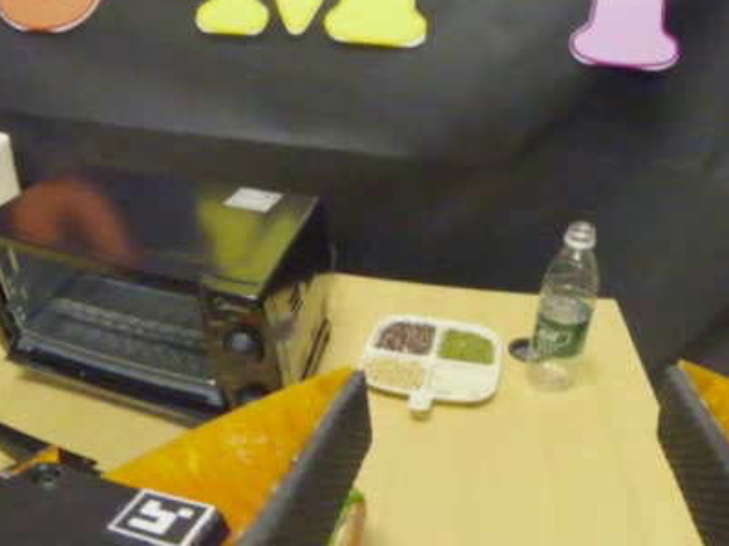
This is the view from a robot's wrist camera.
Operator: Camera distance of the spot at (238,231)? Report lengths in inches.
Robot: 22.5in.
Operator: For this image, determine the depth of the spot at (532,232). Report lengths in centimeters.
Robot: 83.9cm.
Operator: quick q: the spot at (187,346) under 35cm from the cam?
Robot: No.
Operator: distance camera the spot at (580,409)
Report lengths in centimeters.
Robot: 61.3cm.
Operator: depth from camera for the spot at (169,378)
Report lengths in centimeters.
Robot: 60.3cm.
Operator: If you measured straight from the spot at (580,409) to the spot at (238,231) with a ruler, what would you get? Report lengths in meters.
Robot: 0.419m.
